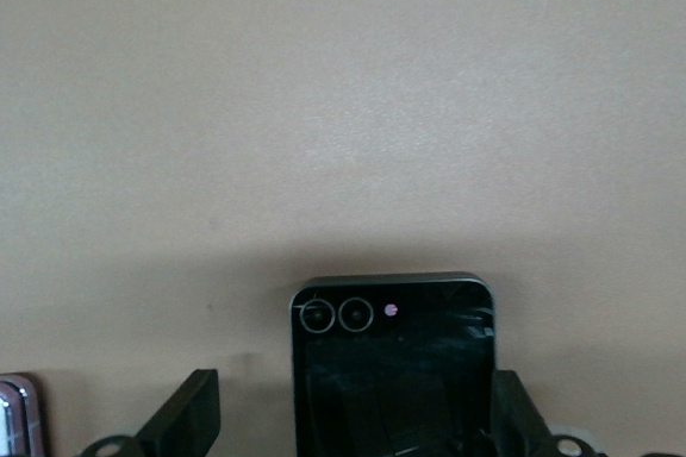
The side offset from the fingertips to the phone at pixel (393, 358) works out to 13 millimetres right.
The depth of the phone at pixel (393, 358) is 153 millimetres.
